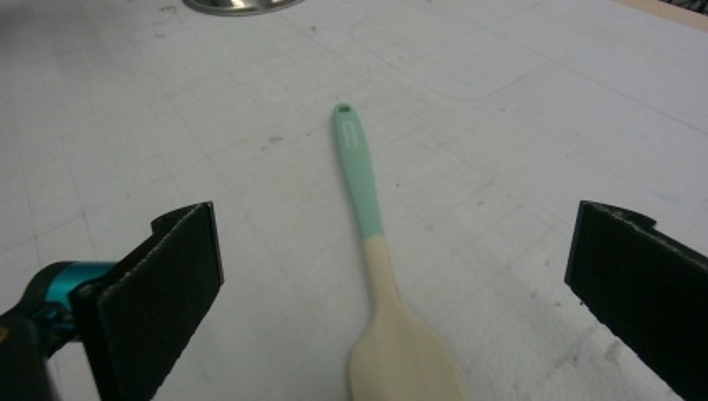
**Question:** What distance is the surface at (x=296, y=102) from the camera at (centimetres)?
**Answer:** 25.0 cm

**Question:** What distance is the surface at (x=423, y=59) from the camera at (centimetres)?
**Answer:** 27.9 cm

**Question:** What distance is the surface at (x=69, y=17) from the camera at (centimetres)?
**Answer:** 35.1 cm

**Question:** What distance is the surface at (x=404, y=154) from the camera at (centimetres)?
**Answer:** 21.4 cm

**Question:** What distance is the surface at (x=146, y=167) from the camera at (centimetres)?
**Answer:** 21.5 cm

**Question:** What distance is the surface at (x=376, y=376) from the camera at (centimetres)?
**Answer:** 13.8 cm

